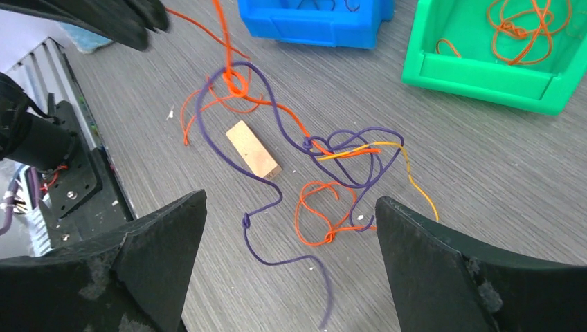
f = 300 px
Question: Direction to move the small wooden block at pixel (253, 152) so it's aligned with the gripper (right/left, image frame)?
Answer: right

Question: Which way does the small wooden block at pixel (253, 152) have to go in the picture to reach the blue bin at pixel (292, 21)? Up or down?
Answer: up

